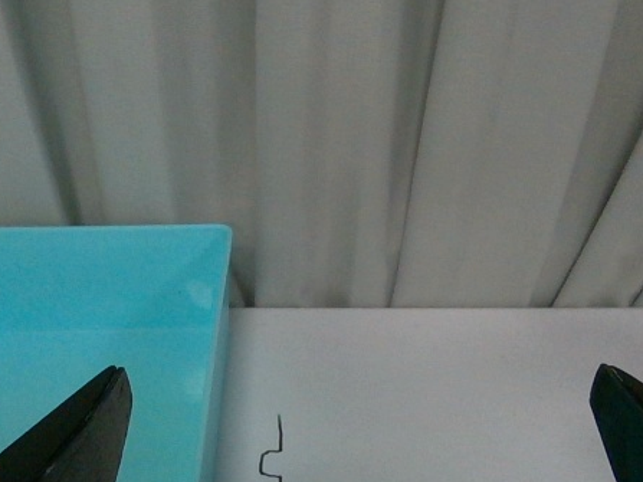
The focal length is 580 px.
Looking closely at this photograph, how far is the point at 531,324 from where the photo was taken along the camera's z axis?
0.527 meters

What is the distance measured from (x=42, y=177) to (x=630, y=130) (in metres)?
0.460

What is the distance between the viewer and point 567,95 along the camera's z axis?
1.374ft

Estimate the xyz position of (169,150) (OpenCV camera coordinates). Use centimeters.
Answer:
(-11.7, -6.9, 43.6)

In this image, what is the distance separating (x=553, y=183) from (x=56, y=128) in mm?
389

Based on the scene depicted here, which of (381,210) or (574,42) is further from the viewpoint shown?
(381,210)

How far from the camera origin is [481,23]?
0.385 metres

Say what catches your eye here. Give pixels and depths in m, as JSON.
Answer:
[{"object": "turquoise bin", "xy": [71, 230], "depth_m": 0.441}]

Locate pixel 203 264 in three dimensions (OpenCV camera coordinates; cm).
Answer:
(-9.6, 1.9, 46.3)

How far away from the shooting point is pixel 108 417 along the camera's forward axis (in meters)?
0.088

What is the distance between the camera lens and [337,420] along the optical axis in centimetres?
42.2

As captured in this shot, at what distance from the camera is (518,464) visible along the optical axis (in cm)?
39.7

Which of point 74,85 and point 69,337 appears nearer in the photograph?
point 74,85

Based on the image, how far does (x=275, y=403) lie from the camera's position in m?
0.432

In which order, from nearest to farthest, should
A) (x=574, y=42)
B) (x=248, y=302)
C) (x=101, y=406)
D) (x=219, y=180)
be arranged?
(x=101, y=406) → (x=574, y=42) → (x=219, y=180) → (x=248, y=302)

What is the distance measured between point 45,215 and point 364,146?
26.3 cm

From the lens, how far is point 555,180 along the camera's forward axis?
45.9cm

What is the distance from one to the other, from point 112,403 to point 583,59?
0.411 meters
